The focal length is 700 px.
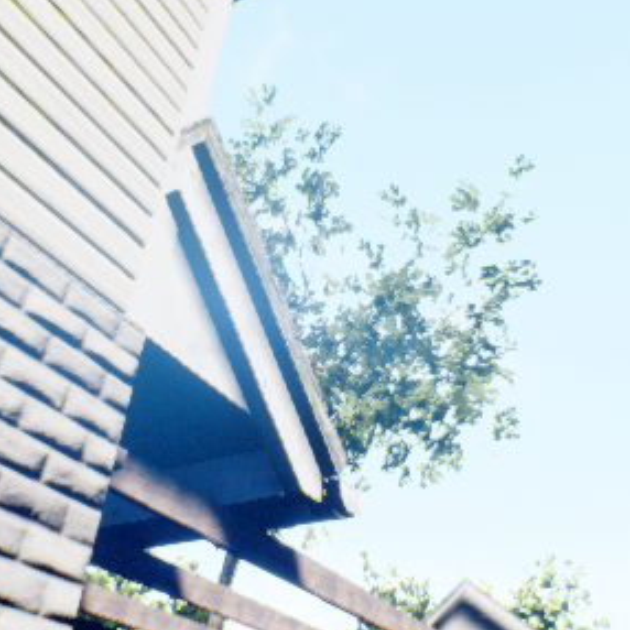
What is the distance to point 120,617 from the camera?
458cm

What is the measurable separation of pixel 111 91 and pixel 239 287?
961 mm

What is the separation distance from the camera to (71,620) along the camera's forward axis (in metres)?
2.07

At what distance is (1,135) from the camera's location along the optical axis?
2342mm

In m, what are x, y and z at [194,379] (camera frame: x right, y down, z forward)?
(-0.50, 0.28, 2.95)

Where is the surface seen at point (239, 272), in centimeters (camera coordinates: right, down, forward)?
(-34, -19, 319)

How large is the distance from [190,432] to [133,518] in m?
0.67

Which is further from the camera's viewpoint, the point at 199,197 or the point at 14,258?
the point at 199,197

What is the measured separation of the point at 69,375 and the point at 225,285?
92cm

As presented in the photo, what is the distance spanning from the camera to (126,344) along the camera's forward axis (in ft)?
8.49

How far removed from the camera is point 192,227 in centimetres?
300

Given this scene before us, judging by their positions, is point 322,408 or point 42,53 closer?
point 42,53

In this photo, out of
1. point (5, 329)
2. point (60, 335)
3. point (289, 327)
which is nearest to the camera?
point (5, 329)

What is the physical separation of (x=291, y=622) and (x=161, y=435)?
7.23 ft

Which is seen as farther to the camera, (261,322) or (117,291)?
(261,322)

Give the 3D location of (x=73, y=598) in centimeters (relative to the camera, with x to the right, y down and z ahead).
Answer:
(-72, 85, 210)

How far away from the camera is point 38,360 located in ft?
7.30

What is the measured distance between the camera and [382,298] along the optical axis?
23.7 m

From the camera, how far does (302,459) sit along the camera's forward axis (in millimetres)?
3237

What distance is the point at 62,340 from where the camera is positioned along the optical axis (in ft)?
7.65

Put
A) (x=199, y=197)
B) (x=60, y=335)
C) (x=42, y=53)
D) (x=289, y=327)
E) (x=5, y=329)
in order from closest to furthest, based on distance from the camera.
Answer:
1. (x=5, y=329)
2. (x=60, y=335)
3. (x=42, y=53)
4. (x=199, y=197)
5. (x=289, y=327)

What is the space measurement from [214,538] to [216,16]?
2.71 metres

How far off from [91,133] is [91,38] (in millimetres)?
451
